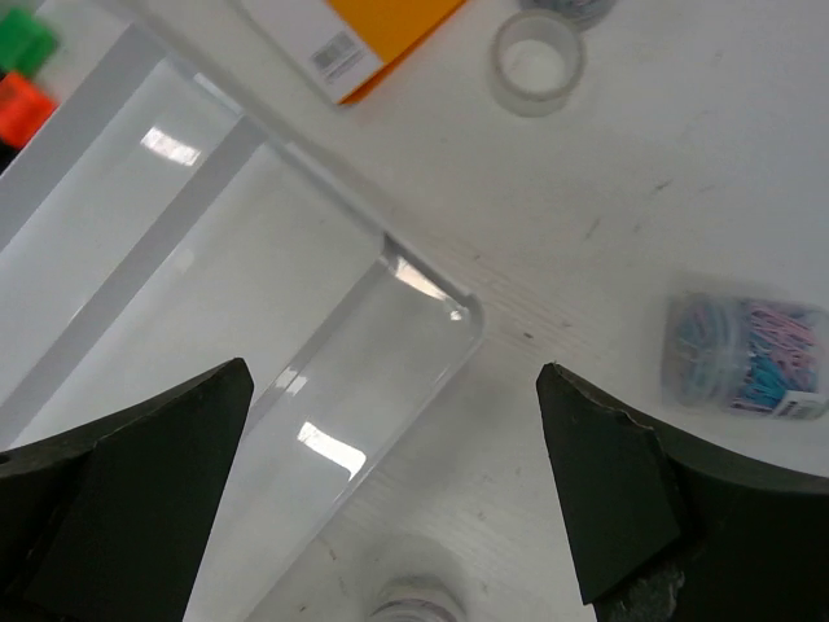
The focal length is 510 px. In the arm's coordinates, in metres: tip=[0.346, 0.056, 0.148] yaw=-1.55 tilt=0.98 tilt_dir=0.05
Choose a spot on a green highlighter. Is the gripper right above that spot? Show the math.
Green highlighter: pixel (27, 39)
Spot straight below the gripper: (414, 369)
Offset right in the picture ~ -0.218 m
Offset up in the picture ~ 0.182 m
Picture right, in the arm's axes = (cos(yaw), sin(yaw)) = (cos(-1.55), sin(-1.55)) = (0.021, -1.000)
Picture up, in the arm's axes = (-sin(yaw), cos(yaw)) = (1.000, 0.021)
Move = offset right * picture right + offset up * picture up = -0.218 * (0.021, -1.000) + 0.182 * (1.000, 0.021) = (0.177, 0.222) m
New position = tip + move = (0.346, 0.056) + (0.177, 0.222) = (0.523, 0.278) m
Distance to move = sqrt(0.177**2 + 0.222**2) = 0.284 m
Lined up (within 0.02 m)? 0.284 >= 0.02, so no
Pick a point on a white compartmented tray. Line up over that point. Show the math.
White compartmented tray: pixel (176, 240)
Spot straight below the gripper: (414, 369)
Offset right in the picture ~ -0.135 m
Offset up in the picture ~ 0.071 m
Picture right, in the arm's axes = (cos(yaw), sin(yaw)) = (cos(-1.55), sin(-1.55)) = (0.021, -1.000)
Picture up, in the arm's axes = (-sin(yaw), cos(yaw)) = (1.000, 0.021)
Move = offset right * picture right + offset up * picture up = -0.135 * (0.021, -1.000) + 0.071 * (1.000, 0.021) = (0.068, 0.136) m
New position = tip + move = (0.346, 0.056) + (0.068, 0.136) = (0.414, 0.192) m
Distance to move = sqrt(0.068**2 + 0.136**2) = 0.152 m
Lined up already (within 0.02 m)? 0.152 >= 0.02, so no
